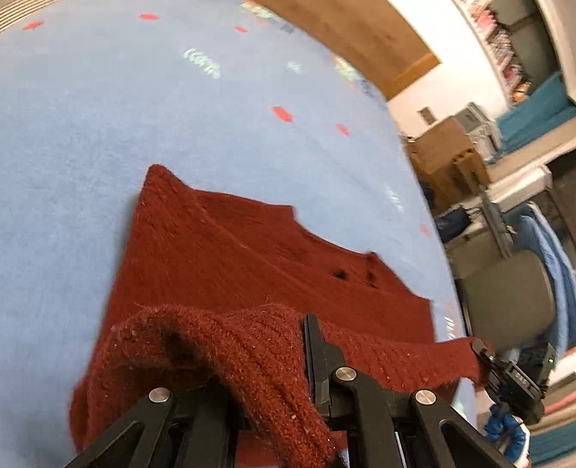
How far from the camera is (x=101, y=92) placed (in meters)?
0.261

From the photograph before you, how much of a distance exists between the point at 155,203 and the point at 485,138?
2097mm

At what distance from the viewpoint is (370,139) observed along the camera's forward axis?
813 mm

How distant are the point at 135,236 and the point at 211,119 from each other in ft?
0.795

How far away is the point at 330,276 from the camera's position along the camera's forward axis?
33.8 centimetres

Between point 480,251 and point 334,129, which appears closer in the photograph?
point 334,129

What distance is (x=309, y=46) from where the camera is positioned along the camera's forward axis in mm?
1070

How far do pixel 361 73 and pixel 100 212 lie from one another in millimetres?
1713

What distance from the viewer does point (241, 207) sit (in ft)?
0.994

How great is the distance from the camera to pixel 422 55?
1.246 m

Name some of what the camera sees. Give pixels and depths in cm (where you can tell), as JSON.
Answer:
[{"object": "bed", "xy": [73, 135]}, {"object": "dark red knitted sweater", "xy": [245, 264], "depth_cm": 26.1}]

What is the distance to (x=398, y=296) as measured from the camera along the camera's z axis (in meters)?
0.424

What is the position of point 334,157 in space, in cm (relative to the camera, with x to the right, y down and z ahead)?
(10.4, -17.3, 56.5)

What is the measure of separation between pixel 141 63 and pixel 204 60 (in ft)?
0.501

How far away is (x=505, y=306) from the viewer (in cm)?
84.1

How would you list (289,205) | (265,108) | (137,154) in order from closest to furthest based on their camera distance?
(137,154) < (289,205) < (265,108)

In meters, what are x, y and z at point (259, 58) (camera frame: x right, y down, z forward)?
(-0.079, -0.488, 0.607)

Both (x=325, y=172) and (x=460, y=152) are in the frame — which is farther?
(x=460, y=152)
